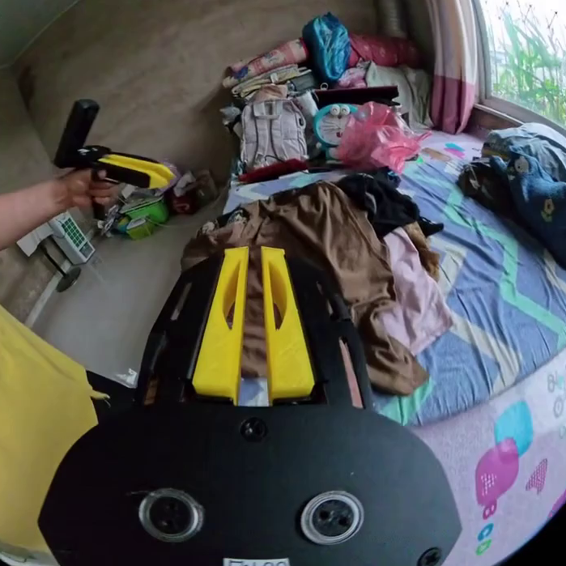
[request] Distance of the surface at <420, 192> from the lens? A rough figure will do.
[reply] That's 90 cm.
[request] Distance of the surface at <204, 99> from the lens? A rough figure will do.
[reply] That's 182 cm.
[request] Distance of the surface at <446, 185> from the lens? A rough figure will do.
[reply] That's 92 cm.
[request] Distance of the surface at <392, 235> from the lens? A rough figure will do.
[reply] That's 60 cm.
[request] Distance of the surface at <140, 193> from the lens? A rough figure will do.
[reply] That's 224 cm.
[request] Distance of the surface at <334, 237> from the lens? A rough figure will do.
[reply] That's 56 cm.
